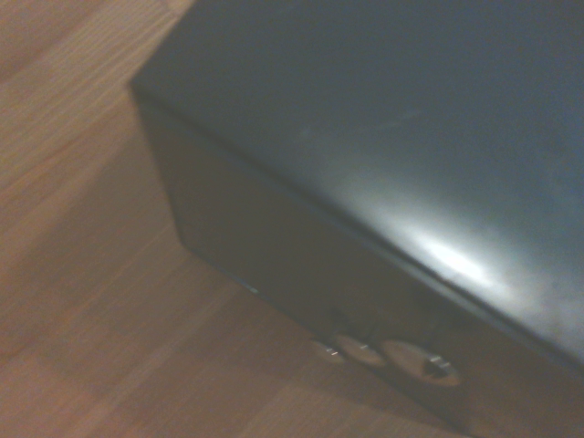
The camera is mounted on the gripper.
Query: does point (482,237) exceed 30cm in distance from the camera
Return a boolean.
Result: false
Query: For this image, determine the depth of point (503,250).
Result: It's 11.5cm away.
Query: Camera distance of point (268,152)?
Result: 11.6cm or so.
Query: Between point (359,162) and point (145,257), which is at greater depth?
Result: That would be point (145,257).
